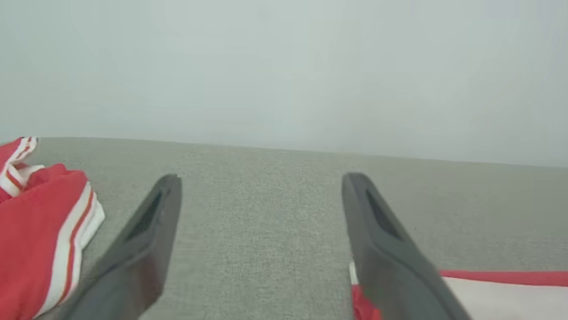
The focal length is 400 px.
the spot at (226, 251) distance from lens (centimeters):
30.0
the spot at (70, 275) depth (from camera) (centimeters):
25.2
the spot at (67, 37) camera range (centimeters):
57.3
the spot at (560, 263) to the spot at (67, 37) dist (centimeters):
65.2
